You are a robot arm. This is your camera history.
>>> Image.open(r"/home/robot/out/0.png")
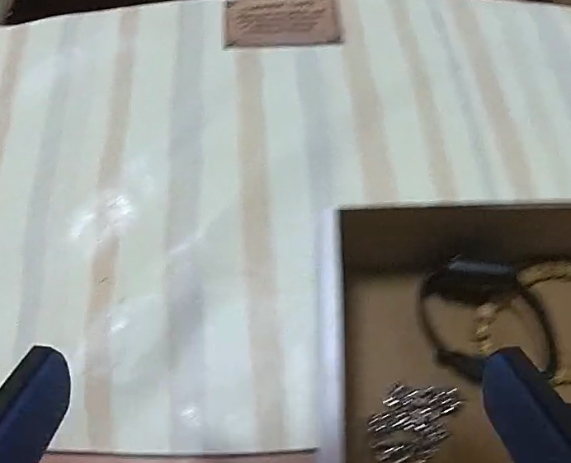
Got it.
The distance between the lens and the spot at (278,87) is 28.7 centimetres.
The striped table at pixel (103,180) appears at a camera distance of 26.6 centimetres.
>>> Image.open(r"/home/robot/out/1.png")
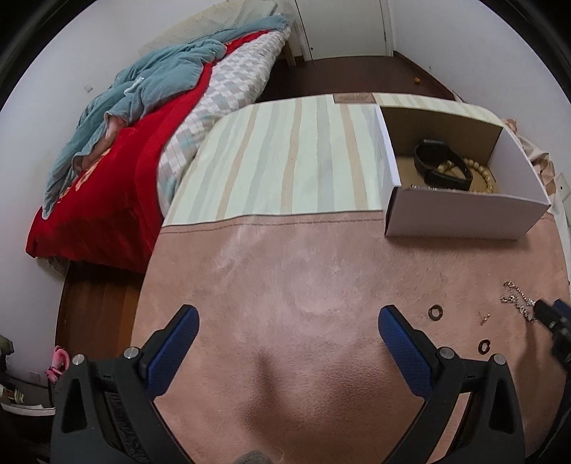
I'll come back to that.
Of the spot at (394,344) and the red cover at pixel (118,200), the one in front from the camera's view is the spot at (394,344).
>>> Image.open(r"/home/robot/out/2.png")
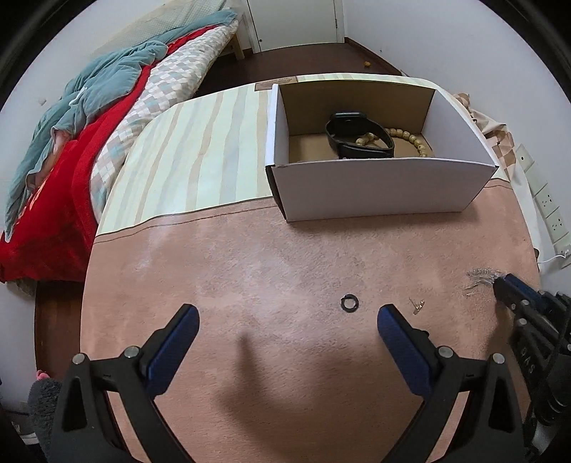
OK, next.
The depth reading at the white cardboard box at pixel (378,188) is 14.3 centimetres.
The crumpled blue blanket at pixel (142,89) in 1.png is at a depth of 44.6 centimetres.
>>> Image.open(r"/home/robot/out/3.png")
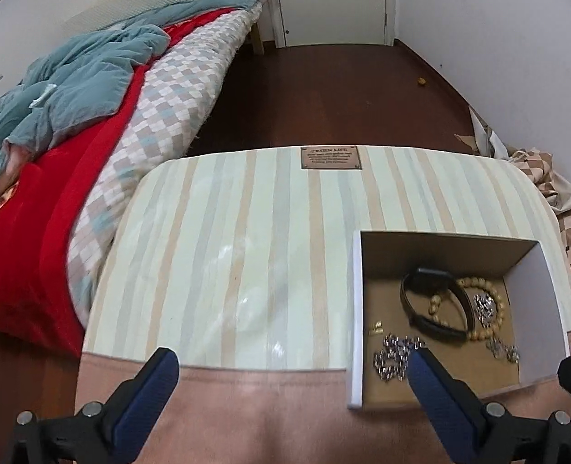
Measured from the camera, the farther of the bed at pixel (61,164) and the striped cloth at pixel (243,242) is the bed.
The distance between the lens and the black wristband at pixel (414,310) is 20.6 centimetres.
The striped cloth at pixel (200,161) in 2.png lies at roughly 24.3 centimetres from the camera.
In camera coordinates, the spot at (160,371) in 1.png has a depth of 6.2 centimetres.
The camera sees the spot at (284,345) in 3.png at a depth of 22.3 centimetres.
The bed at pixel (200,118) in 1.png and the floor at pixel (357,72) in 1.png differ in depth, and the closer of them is the bed.
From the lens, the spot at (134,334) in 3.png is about 24.1 centimetres away.
